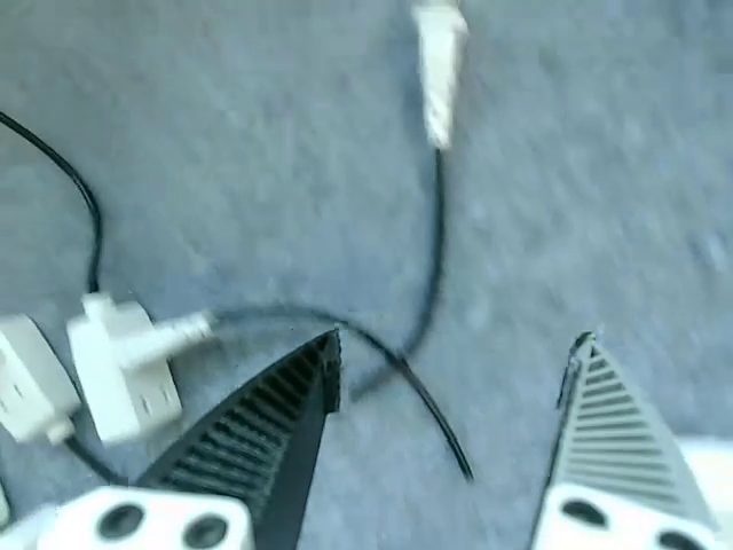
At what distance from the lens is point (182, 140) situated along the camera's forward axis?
207 millimetres

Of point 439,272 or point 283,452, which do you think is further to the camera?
point 439,272

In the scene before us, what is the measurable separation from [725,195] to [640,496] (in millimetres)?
124

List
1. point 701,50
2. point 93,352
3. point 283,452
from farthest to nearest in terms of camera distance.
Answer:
point 93,352, point 701,50, point 283,452

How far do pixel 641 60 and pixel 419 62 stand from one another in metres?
0.071

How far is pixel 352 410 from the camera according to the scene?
0.199 metres

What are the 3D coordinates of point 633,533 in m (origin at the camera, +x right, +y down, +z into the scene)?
(0.036, 0.035, 0.070)

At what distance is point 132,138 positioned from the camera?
0.699 ft

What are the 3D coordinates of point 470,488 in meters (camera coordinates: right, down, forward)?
(0.038, 0.078, 0.192)

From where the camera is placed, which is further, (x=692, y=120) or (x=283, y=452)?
(x=692, y=120)

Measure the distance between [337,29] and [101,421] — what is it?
0.556 feet

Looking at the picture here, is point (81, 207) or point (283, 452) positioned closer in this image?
point (283, 452)

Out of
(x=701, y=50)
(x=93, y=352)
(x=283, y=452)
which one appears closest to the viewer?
(x=283, y=452)

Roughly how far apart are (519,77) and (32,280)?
0.222 metres

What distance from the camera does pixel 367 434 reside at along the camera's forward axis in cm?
19.8

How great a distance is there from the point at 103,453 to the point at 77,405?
2.7 centimetres

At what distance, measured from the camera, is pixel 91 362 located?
19.6cm

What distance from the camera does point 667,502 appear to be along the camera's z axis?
0.077 m

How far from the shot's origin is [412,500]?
0.197 metres

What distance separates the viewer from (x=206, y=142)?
20.5 centimetres

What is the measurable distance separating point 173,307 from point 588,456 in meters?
0.176

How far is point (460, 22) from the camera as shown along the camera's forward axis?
174 mm

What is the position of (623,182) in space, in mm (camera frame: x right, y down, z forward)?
(84, -31, 169)
